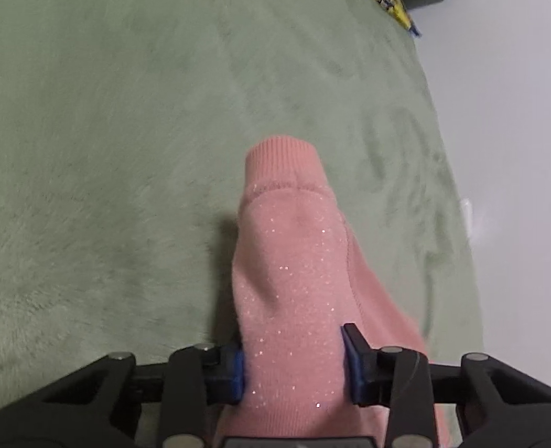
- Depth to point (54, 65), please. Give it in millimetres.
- Point (54, 65) lies at roughly 144 mm from the camera.
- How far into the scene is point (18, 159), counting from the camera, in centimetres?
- In this image, the depth of point (18, 159) is roughly 12.4 cm.
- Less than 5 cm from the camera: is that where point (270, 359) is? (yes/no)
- No
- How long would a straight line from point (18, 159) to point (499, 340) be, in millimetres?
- Measured in 3D, the distance from point (18, 159) to point (499, 340) is 742 mm.
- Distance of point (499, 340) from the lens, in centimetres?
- The distance from the camera to point (499, 340) is 61.2 cm.
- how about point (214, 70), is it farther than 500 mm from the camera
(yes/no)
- No
